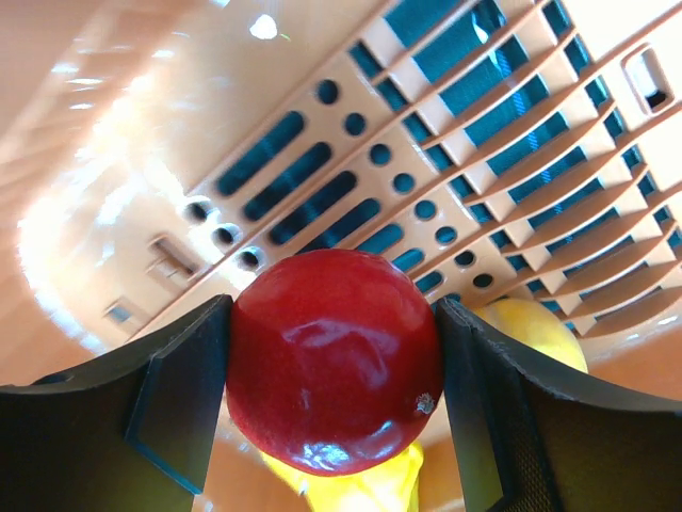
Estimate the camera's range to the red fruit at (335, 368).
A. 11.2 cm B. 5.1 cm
A
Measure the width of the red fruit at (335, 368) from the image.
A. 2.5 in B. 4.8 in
A
